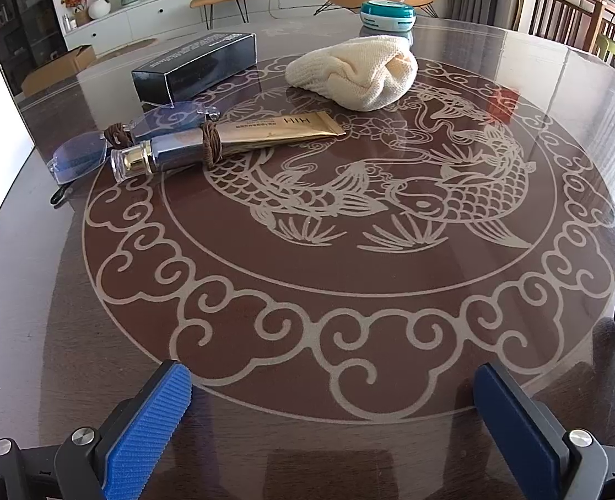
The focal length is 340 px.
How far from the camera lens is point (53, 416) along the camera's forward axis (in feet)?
0.34

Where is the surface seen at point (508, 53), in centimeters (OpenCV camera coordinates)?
(26.9, -27.6, 34.9)

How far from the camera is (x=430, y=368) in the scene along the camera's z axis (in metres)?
0.11

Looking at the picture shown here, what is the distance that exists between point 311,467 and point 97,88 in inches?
17.80

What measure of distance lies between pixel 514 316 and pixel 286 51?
333 mm

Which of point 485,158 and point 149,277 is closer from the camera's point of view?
point 149,277

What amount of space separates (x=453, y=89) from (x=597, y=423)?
0.27 m

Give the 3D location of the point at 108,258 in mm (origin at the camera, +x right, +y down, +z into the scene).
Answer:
(-104, 3, 156)

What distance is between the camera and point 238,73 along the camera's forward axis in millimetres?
288

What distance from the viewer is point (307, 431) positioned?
0.339 feet

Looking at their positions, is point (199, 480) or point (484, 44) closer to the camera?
point (199, 480)

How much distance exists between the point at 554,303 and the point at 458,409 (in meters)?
0.07

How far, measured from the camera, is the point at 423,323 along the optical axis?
0.412 feet

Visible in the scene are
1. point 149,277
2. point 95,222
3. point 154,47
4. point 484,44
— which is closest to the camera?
point 149,277

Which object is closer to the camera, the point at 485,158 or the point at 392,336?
the point at 392,336

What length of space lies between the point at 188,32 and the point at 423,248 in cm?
285.9

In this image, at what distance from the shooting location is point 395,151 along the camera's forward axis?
0.20 metres

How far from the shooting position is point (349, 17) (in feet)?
1.38

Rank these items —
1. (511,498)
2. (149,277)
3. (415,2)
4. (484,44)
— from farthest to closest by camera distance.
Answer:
(415,2), (484,44), (149,277), (511,498)

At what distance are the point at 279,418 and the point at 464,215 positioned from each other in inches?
5.09

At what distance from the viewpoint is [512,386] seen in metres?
0.08

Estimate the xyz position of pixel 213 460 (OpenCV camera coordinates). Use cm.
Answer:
(-3.4, 7.2, 9.8)

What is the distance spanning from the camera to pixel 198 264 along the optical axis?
0.492 feet
